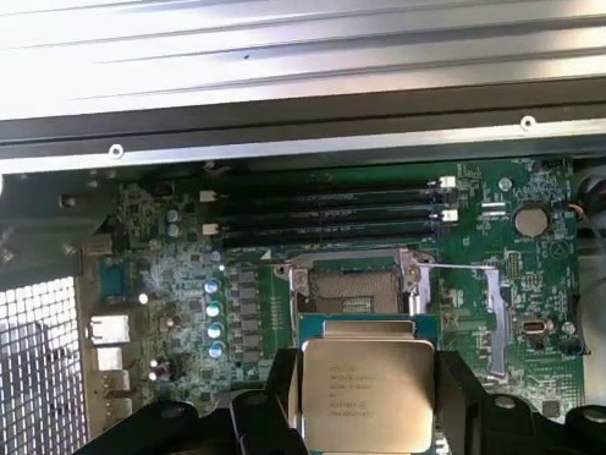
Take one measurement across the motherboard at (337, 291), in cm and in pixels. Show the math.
Physical span ≈ 30.4 cm
Endpoints: (98, 295), (577, 288)
Span in the image = sqrt((577 - 98)^2 + (295 - 288)^2) = 479 px
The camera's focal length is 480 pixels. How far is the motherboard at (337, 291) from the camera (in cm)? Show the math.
Distance from the camera = focal length * physical span / span in the image = 480 * 30.4 / 479 = 30.5 cm
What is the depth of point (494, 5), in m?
0.321
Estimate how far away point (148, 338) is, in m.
0.316
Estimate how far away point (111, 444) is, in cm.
8.8
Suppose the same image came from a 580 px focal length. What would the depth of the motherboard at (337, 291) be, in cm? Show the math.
Distance from the camera = focal length * physical span / span in the image = 580 * 30.4 / 479 = 36.8 cm
